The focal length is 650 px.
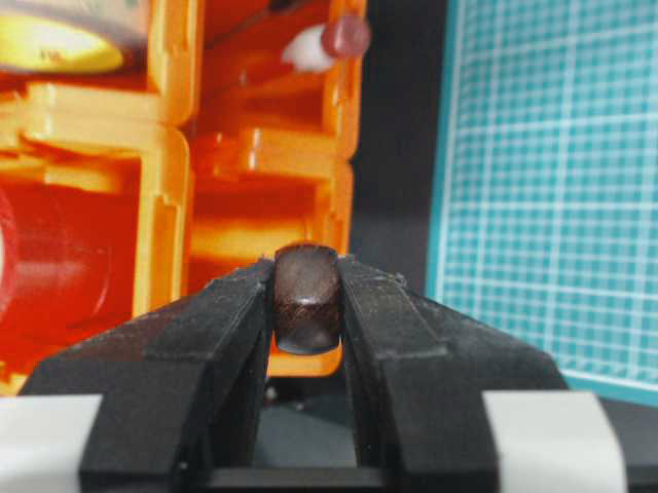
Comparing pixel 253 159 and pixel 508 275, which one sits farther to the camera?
pixel 508 275

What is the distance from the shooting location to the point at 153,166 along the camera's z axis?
0.811 feet

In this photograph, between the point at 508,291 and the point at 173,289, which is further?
the point at 508,291

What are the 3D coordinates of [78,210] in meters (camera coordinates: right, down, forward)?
(-0.100, -0.014, 0.274)

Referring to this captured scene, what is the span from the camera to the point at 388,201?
490 mm

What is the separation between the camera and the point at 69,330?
0.282m

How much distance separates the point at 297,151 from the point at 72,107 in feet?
0.346

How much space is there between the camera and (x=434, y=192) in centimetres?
46.9

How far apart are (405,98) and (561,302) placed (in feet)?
0.612

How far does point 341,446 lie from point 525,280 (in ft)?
0.589

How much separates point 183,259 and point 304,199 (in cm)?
11.9

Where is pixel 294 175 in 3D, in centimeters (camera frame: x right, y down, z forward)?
(-1.1, -3.2, 30.8)

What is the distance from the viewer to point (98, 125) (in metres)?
0.242

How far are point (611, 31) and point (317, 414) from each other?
33.0 centimetres

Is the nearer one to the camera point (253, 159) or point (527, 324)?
point (253, 159)

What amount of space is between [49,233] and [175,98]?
0.238ft

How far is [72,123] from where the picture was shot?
24.0cm

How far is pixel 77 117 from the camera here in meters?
0.240

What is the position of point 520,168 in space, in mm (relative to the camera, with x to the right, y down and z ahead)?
(133, -48, 426)

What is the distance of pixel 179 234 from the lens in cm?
25.5

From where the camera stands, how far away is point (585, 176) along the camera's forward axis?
396 mm
